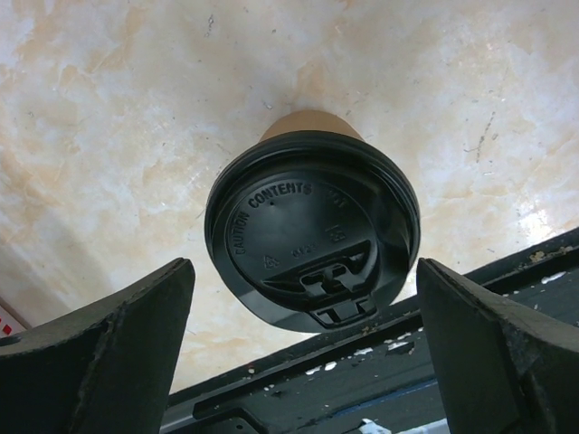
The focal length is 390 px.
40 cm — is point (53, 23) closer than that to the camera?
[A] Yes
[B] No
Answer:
A
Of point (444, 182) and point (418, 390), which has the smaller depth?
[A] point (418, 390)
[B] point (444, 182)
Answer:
B
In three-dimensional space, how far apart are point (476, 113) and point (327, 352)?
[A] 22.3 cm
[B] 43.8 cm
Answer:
A
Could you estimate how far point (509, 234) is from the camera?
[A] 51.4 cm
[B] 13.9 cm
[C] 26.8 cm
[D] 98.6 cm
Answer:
C
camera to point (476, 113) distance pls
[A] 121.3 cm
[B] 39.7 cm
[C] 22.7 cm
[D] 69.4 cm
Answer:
C
